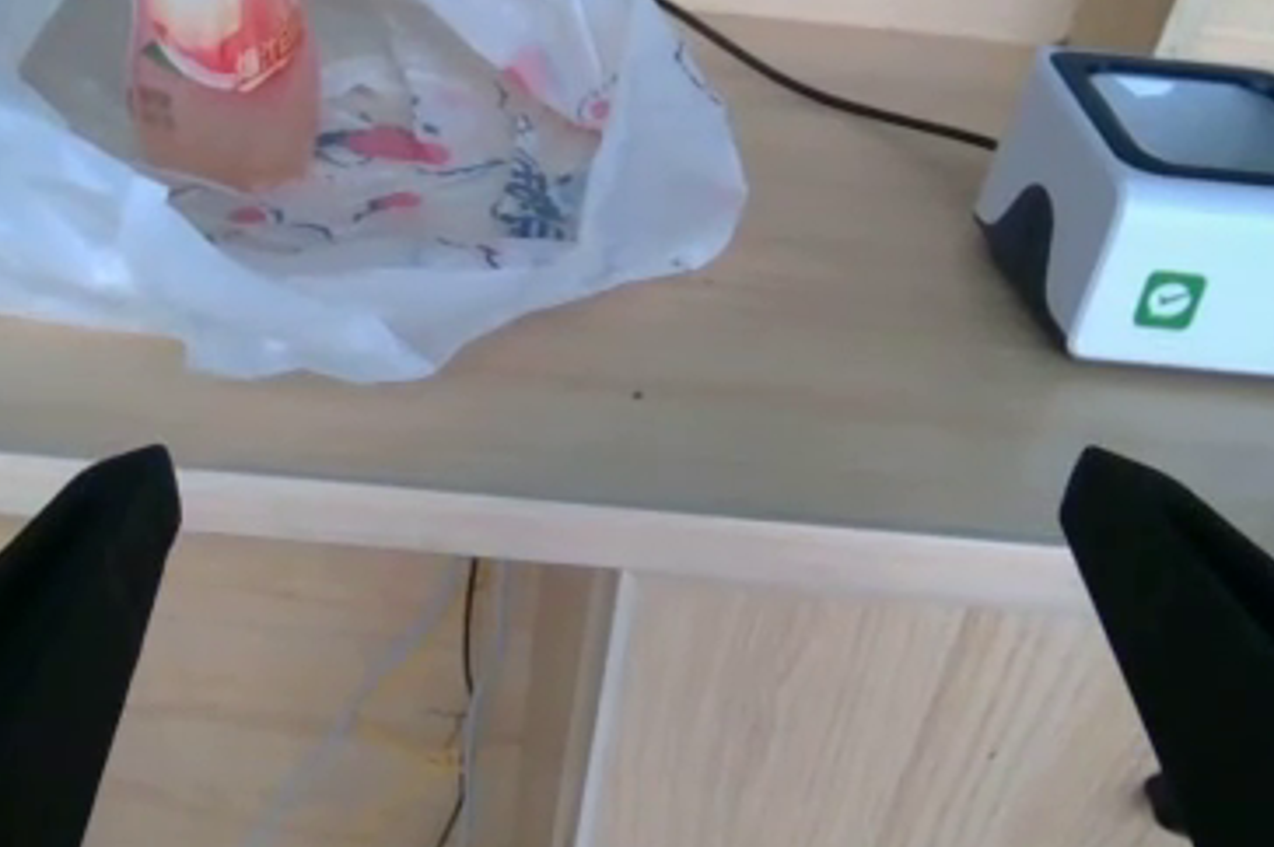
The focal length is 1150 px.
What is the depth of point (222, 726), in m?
1.012
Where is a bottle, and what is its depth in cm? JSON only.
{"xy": [222, 85], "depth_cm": 39.6}
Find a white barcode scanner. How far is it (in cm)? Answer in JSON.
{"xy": [1202, 229], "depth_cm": 32.9}
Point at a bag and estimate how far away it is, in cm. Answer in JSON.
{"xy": [526, 180], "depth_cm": 38.7}
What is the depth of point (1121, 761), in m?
0.327
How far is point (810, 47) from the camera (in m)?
0.588
